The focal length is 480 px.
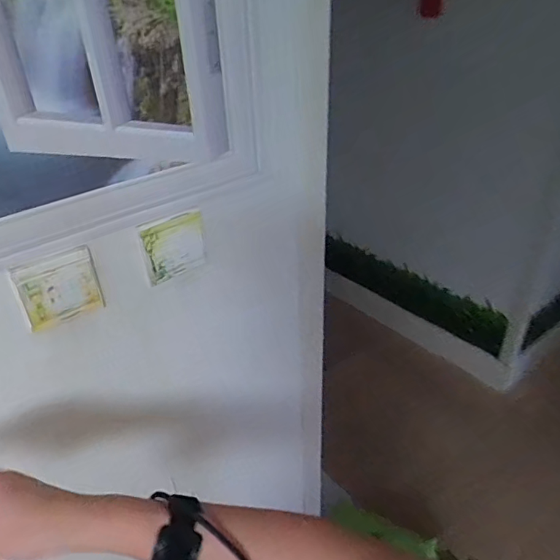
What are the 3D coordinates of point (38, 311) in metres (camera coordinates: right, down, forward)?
(-0.273, 0.035, 0.535)

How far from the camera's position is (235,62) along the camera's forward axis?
58.3 cm

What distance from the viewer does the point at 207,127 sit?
0.594 metres

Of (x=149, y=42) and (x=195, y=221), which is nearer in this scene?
(x=149, y=42)

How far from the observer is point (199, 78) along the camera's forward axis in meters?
0.562

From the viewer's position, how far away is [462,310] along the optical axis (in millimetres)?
2104

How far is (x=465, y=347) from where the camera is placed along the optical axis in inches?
85.70

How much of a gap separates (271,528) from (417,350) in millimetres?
2096

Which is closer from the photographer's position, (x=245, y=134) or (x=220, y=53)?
(x=220, y=53)

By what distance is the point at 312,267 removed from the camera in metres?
0.810

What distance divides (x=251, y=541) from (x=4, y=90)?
1.514 ft

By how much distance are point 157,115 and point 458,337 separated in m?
1.956

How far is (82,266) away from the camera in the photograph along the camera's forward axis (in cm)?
54.5

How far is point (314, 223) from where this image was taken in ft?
2.494

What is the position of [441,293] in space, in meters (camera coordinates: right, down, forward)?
(0.722, 0.060, 2.171)

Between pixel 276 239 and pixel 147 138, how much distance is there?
27.1cm

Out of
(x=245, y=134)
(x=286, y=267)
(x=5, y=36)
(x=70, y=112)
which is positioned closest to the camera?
(x=5, y=36)

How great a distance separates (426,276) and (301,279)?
1487 mm

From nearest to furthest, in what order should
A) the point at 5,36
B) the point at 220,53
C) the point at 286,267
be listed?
the point at 5,36
the point at 220,53
the point at 286,267

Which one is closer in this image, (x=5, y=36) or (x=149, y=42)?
(x=5, y=36)

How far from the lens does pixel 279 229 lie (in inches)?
29.31

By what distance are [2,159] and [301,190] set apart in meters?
0.388

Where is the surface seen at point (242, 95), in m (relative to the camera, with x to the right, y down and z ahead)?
(-0.048, -0.232, 0.606)
